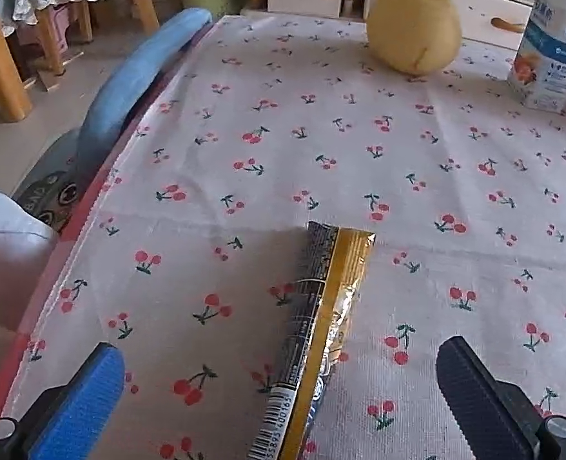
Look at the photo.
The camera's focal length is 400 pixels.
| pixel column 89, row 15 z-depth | 135 centimetres |
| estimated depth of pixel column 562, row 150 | 25 centimetres |
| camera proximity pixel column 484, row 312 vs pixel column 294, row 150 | pixel column 484, row 312 |
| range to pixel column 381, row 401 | 14 centimetres |
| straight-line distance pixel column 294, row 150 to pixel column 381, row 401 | 15 centimetres |
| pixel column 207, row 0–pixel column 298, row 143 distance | 126 centimetres |
